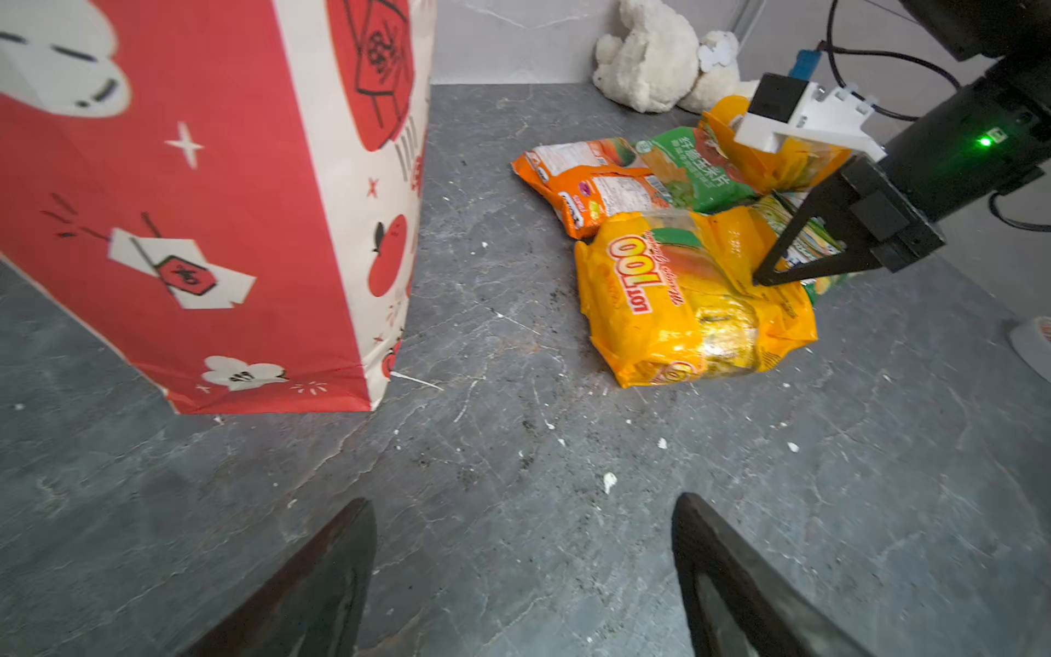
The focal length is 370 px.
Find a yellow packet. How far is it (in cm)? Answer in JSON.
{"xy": [680, 316], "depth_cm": 26.6}
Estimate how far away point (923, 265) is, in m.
0.49
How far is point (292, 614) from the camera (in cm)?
6.8
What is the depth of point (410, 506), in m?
0.21
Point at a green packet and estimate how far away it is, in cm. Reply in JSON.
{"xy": [684, 158], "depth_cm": 47.1}
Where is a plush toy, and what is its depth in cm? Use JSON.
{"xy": [647, 64], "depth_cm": 51.8}
